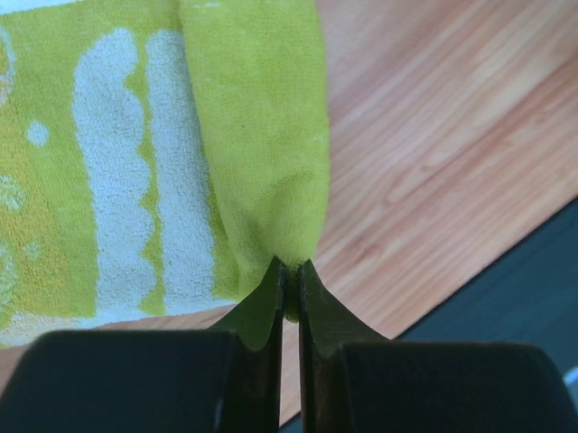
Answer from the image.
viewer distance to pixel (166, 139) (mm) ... 134
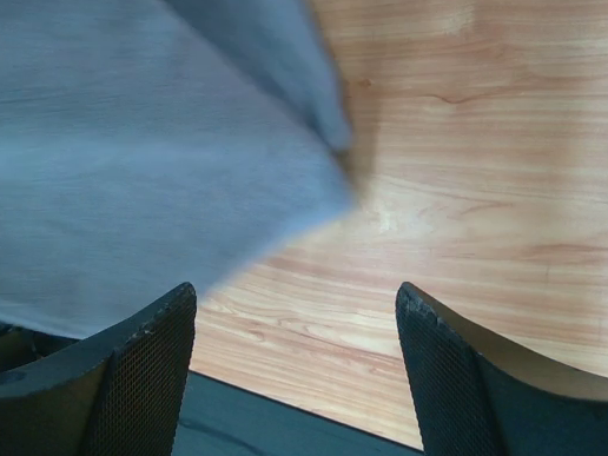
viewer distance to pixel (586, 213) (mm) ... 253
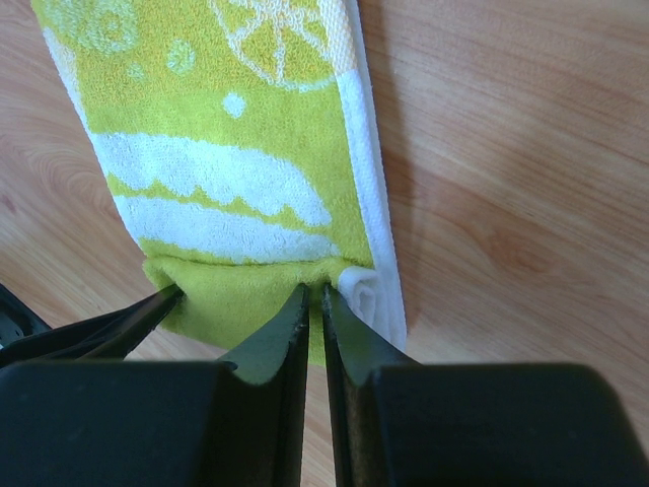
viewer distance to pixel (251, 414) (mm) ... 48
